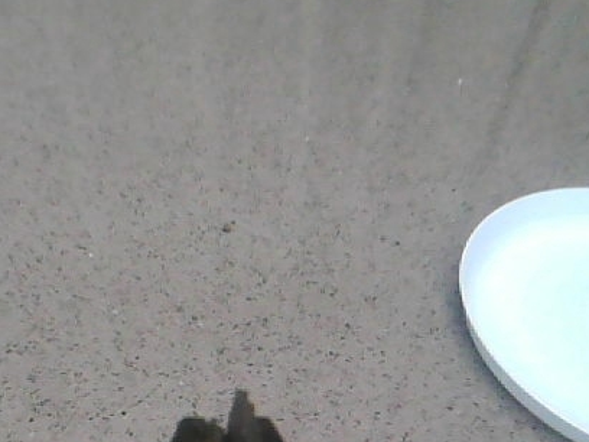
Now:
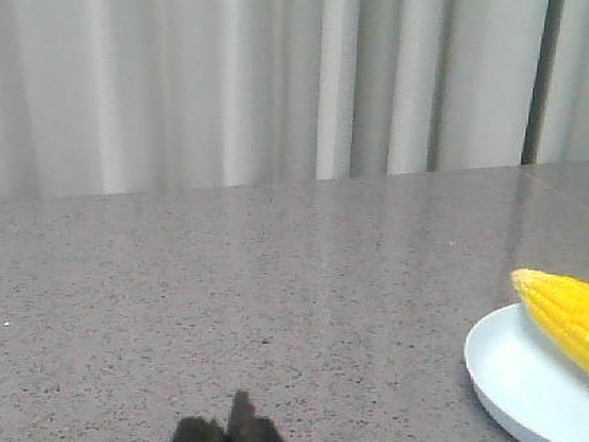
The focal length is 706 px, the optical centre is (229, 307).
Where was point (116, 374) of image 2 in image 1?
[47, 273]
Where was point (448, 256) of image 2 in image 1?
[451, 106]
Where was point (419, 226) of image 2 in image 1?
[421, 57]
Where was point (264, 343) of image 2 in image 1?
[226, 232]
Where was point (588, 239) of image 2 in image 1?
out of view
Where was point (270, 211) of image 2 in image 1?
[244, 25]
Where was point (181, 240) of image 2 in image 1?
[132, 66]
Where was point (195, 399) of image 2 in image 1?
[141, 314]
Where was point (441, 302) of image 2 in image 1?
[436, 178]
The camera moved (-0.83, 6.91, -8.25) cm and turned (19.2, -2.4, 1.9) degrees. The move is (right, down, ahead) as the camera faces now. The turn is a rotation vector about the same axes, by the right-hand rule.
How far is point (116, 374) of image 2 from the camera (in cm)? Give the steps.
Same point in image 1: (47, 273)
Lens distortion: small
Without the rotation = (47, 273) rotated by (-19.2, 2.4, -1.9) degrees = (74, 520)
Parallax in y = 520 - 374 = 146 px
Pixels from centre = 520 - 307 = 213 px
Depth = (focal length × move down - pixels from centre × move ahead) / parallax = (706 × 6.91 - 213 × (-8.25)) / 146 = (4878.46 - (-1757.25)) / 146 = 6635.71 / 146 = 45.5 cm
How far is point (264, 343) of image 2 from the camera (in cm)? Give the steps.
Same point in image 1: (226, 232)
Lens distortion: small
Without the rotation = (226, 232) rotated by (-19.2, 2.4, -1.9) degrees = (258, 471)
Parallax in y = 471 - 343 = 128 px
Pixels from centre = 471 - 307 = 164 px
Depth = (focal length × move down - pixels from centre × move ahead) / parallax = (706 × 6.91 - 164 × (-8.25)) / 128 = (4878.46 - (-1353)) / 128 = 6231.46 / 128 = 48.7 cm
